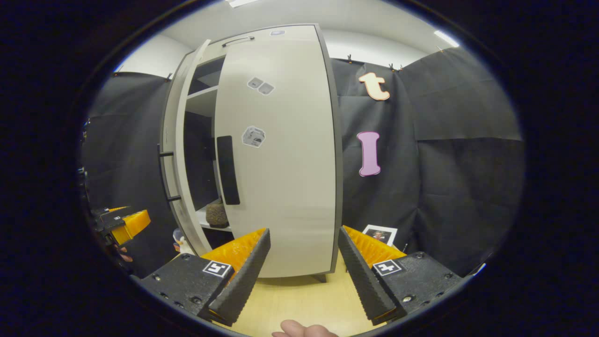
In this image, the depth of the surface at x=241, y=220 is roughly 30.2 cm.
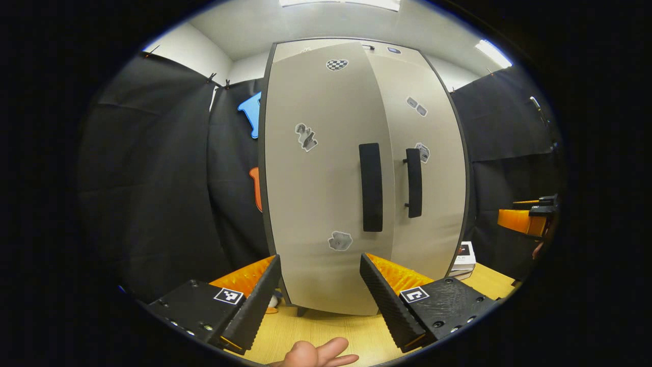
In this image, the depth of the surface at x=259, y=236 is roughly 90.3 cm.
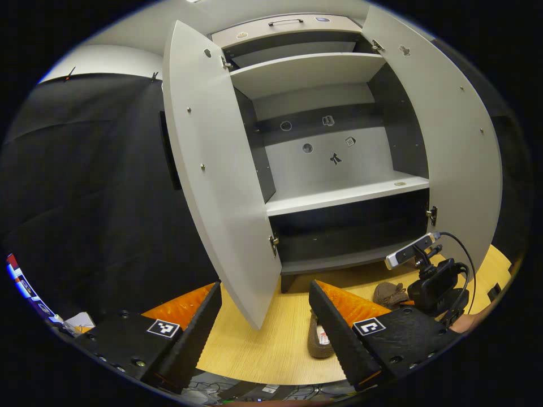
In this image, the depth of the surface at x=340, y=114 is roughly 58.7 cm.
